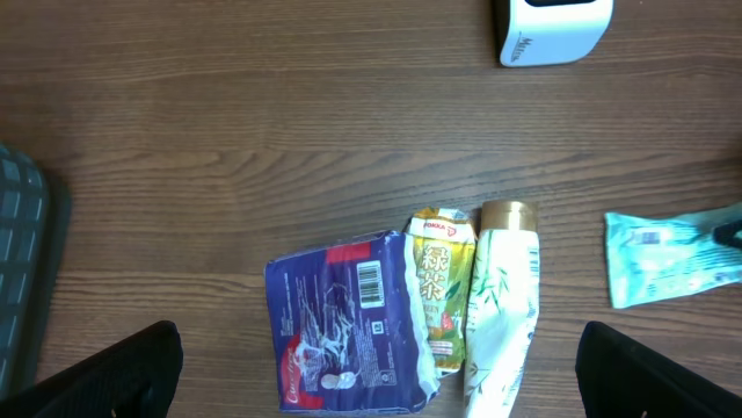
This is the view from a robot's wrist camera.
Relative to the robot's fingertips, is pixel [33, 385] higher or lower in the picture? lower
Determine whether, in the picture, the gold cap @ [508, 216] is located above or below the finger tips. above
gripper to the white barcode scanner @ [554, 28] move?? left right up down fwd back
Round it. 0.16 m right, then 0.07 m up, then 0.30 m forward
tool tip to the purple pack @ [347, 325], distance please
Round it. 0.19 m
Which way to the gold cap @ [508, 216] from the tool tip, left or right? right
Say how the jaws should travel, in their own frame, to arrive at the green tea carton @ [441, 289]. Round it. 0.06 m right, then 0.12 m down, then 0.18 m forward
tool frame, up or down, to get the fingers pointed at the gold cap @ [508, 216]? down
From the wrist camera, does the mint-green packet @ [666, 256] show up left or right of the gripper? right
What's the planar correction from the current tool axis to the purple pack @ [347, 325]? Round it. 0.02 m left, then 0.12 m down
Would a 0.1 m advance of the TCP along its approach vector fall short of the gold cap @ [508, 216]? yes
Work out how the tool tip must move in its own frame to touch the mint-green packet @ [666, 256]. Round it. 0.27 m right, then 0.12 m down, then 0.22 m forward
